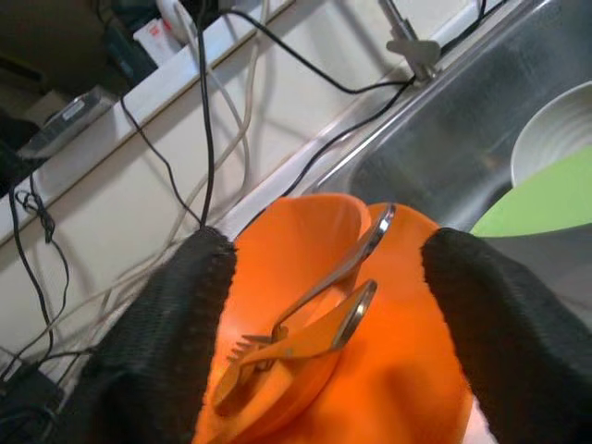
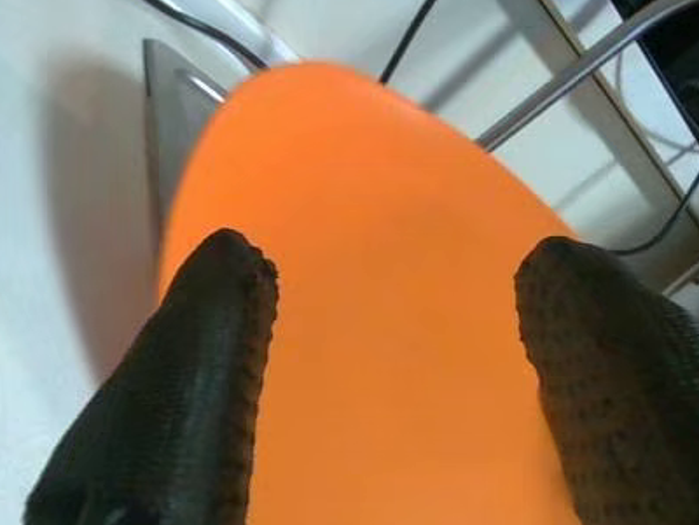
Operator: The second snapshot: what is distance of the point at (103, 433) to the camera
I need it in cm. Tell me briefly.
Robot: 6.4 centimeters from the camera.
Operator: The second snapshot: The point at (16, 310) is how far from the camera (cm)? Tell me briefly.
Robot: Approximately 20.1 centimeters.
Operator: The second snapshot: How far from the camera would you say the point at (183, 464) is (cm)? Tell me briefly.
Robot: 6.2 centimeters.
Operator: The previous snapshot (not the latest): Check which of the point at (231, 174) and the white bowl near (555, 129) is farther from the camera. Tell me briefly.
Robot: The point at (231, 174) is farther.
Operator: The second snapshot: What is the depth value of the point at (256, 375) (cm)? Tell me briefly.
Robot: I'd say 8.1 centimeters.
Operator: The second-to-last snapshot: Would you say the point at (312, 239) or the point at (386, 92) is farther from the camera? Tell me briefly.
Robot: The point at (386, 92), it's more distant.
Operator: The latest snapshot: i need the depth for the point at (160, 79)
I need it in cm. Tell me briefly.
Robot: Roughly 38.0 centimeters.
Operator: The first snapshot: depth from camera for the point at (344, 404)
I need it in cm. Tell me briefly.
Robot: That's 17.5 centimeters.
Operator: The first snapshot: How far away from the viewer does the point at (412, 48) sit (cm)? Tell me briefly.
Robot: Somewhere near 47.9 centimeters.
